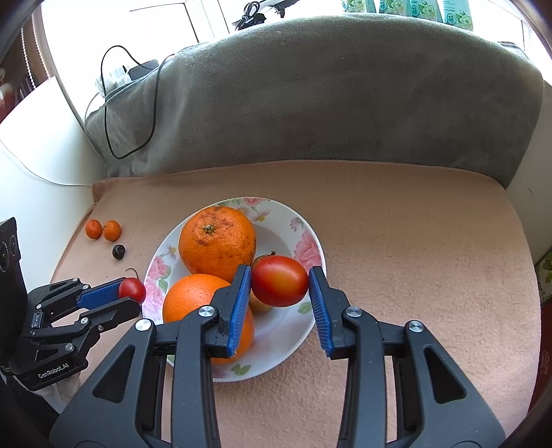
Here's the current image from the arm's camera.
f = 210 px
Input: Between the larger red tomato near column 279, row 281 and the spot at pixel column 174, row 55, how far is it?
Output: around 0.302 m
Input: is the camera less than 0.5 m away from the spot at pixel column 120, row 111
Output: yes
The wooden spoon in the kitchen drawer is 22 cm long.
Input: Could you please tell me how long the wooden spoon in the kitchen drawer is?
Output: 22 cm
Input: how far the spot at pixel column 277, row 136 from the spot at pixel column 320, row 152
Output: around 0.055 m
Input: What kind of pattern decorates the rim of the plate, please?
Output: Pink flowers with green leaves
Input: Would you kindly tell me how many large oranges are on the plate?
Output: There are two large oranges on the plate.
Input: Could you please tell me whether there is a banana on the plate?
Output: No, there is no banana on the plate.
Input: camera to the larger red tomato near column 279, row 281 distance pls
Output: around 0.110 m
